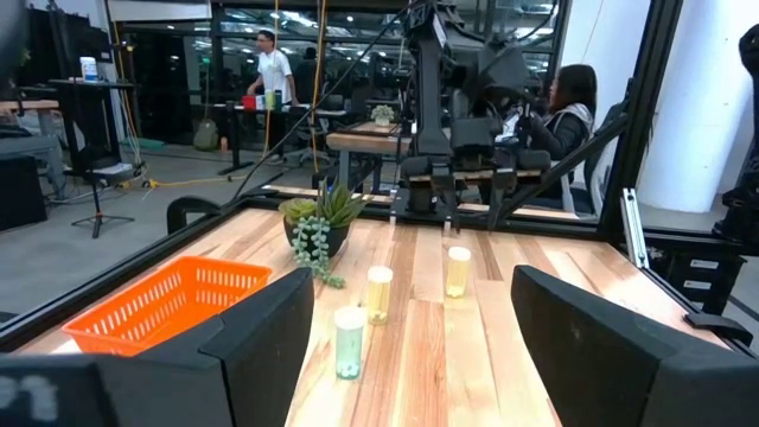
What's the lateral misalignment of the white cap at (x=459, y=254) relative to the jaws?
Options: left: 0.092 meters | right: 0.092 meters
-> right: 0.092 meters
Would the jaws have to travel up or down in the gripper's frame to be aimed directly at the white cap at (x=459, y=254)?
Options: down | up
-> down
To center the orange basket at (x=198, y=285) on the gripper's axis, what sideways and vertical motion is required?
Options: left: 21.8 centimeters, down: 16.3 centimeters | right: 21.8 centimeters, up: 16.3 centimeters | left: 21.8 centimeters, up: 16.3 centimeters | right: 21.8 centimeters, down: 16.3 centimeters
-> left: 21.8 centimeters, down: 16.3 centimeters
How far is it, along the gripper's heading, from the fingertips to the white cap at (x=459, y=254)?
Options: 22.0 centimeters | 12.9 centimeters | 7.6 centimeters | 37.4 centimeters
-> 37.4 centimeters
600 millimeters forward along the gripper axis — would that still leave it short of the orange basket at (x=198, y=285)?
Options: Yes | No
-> No
